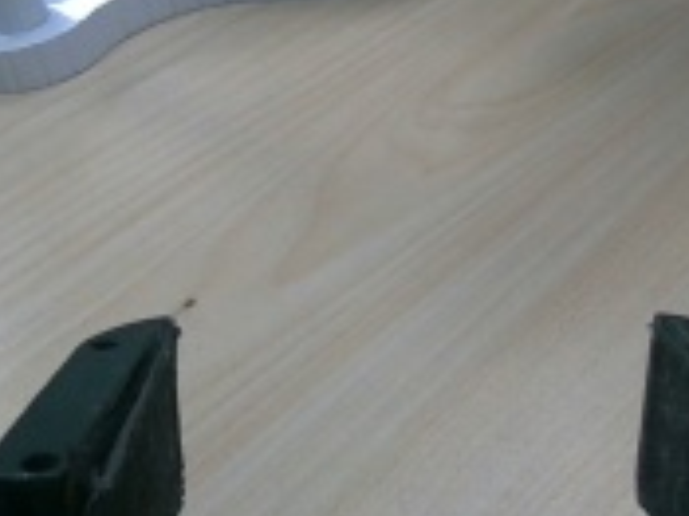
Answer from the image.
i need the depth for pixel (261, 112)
0.268 metres

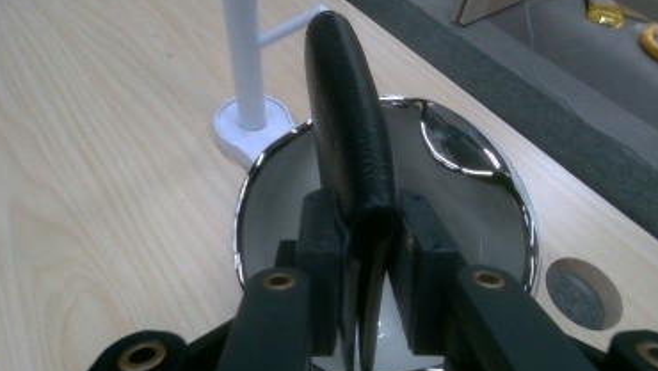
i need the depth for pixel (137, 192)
0.263 metres

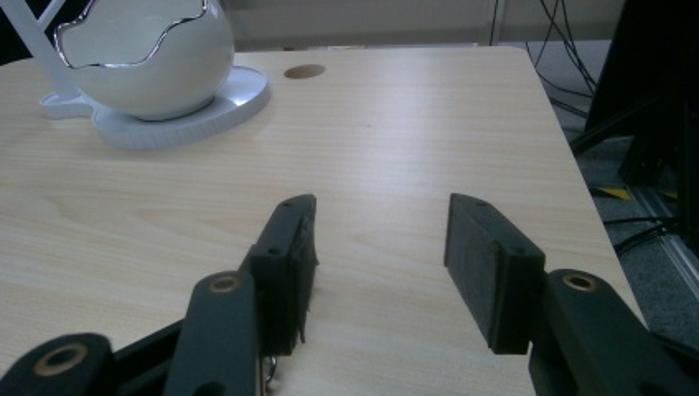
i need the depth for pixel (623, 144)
1.090 metres

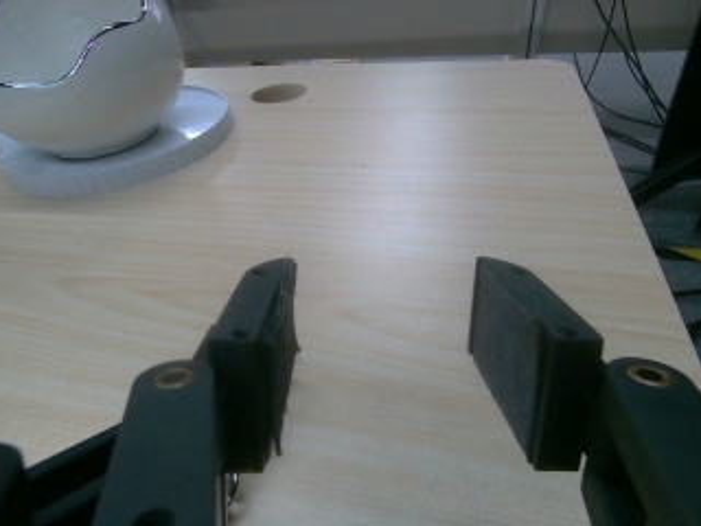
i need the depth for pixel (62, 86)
0.253 metres

